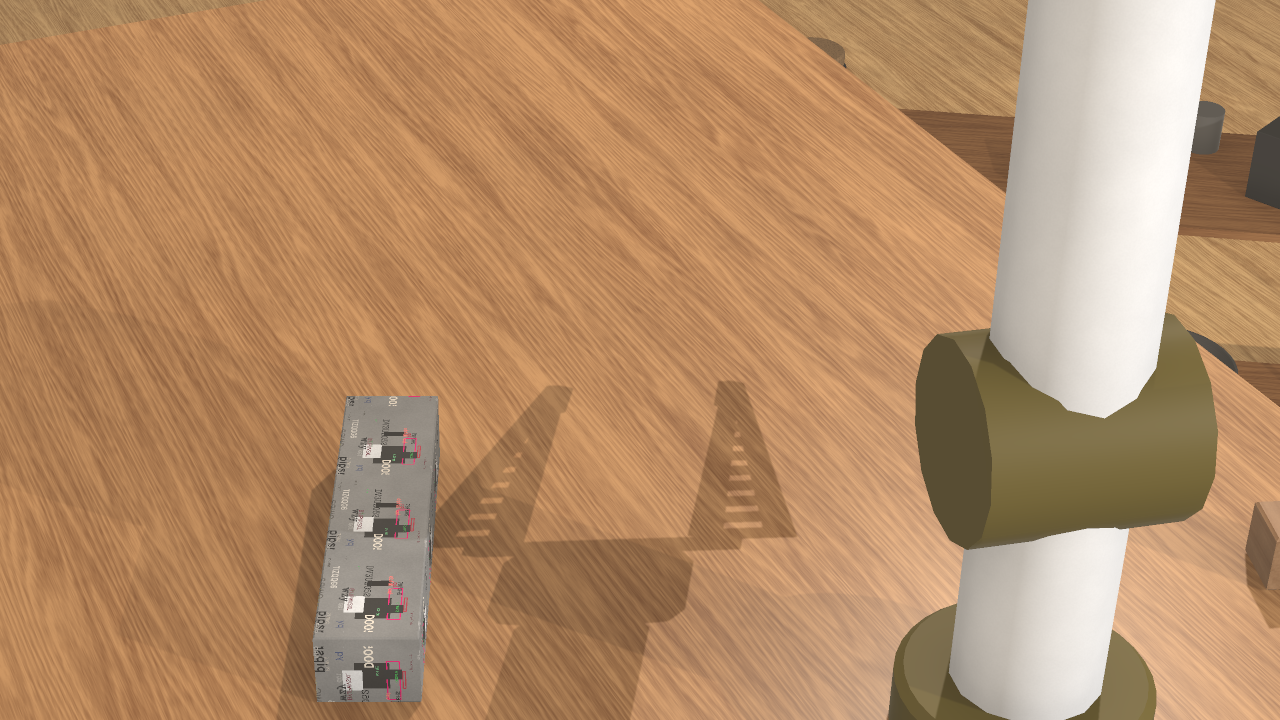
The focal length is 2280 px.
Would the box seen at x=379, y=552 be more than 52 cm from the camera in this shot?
yes
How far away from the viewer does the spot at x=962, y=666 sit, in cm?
96.2 cm
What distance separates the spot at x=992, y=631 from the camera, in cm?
93.7 cm
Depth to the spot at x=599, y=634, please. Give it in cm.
105.0 cm
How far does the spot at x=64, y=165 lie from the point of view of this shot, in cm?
142.2 cm
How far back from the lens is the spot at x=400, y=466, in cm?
109.5 cm
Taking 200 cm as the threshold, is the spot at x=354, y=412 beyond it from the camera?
no
